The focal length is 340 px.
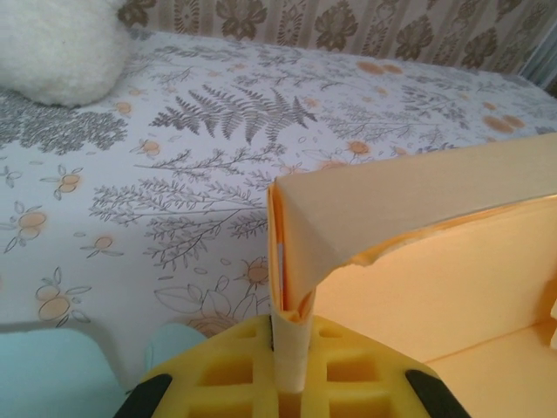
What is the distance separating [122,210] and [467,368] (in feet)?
0.662

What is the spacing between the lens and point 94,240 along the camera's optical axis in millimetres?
193

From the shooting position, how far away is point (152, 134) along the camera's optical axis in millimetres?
270

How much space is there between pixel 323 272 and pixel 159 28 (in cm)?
48.7

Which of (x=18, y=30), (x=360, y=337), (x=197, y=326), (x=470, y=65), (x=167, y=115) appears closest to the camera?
(x=360, y=337)

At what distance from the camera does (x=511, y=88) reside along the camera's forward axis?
0.543 meters

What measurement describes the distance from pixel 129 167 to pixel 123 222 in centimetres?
5.1

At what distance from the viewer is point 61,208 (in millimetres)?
203

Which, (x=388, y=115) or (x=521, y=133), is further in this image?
(x=521, y=133)

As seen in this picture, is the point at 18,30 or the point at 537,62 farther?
the point at 537,62

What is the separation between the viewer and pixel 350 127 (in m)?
0.343

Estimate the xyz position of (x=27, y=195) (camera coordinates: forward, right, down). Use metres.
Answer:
(0.204, -0.152, -0.008)

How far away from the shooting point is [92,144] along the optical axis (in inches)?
9.74

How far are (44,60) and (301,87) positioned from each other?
24.4 centimetres

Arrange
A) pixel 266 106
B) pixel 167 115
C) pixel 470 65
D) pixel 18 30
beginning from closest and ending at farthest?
pixel 18 30, pixel 167 115, pixel 266 106, pixel 470 65

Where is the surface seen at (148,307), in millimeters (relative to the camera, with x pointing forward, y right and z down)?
(173, -66, 50)

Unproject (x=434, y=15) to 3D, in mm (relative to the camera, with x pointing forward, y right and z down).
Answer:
(520, 242, -300)

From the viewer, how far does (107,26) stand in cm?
24.7

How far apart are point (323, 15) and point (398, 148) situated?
266 mm

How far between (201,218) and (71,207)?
0.078m

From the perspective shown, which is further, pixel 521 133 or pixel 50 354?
pixel 521 133

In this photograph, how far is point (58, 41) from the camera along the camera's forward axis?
224mm

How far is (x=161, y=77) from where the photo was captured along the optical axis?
1.101 feet
